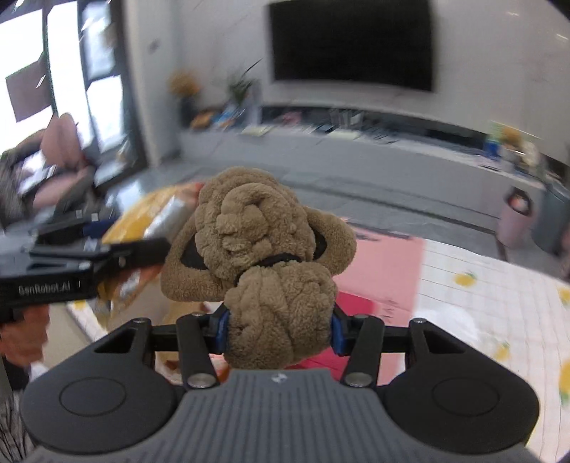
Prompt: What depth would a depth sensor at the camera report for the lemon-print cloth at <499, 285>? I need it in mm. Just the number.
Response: 435

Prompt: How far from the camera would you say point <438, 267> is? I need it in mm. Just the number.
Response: 504

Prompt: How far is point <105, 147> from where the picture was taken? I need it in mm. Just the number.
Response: 2660

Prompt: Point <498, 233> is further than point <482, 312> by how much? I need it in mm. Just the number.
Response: 751

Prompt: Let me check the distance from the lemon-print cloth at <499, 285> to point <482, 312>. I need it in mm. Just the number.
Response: 105

